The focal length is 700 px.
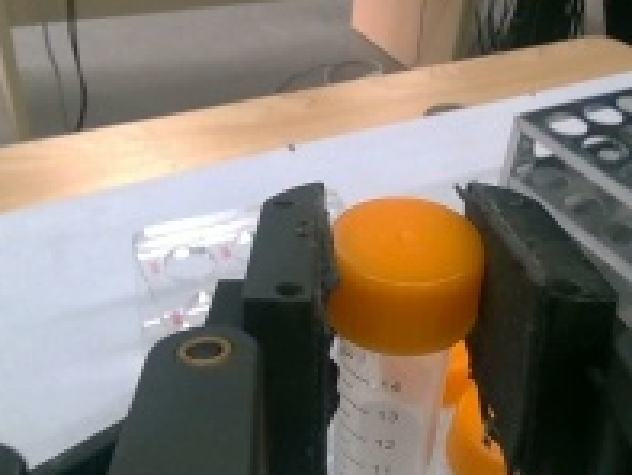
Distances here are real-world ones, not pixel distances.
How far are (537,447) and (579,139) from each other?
25.3 centimetres

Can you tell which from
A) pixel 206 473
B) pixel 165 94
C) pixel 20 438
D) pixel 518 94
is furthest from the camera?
pixel 165 94

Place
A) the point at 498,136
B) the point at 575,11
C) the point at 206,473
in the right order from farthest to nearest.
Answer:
the point at 575,11
the point at 498,136
the point at 206,473

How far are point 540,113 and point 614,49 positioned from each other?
36.2 centimetres

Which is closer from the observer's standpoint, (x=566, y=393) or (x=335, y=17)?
(x=566, y=393)

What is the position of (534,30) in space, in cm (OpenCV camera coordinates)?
(47.4, -45.0, 150.0)

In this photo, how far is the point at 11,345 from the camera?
287 mm

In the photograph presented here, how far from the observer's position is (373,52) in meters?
2.187

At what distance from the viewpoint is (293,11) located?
2432mm

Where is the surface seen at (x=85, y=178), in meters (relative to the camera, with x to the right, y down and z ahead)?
(-0.139, -0.036, 0.419)

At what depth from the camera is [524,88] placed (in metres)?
0.548

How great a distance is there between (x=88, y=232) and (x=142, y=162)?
0.098m

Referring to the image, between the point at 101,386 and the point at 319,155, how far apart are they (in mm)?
201

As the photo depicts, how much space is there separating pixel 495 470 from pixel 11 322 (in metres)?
0.251

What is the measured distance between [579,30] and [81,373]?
1.513 metres

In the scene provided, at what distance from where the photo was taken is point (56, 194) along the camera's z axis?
15.87 inches

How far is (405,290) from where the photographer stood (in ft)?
0.312

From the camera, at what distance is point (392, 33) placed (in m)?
2.067

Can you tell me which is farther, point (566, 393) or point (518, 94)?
point (518, 94)

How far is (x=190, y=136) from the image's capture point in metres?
0.462

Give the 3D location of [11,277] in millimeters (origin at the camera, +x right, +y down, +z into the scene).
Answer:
(-140, 18, 320)

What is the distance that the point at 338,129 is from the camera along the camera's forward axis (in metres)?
0.480

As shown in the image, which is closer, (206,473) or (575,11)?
(206,473)
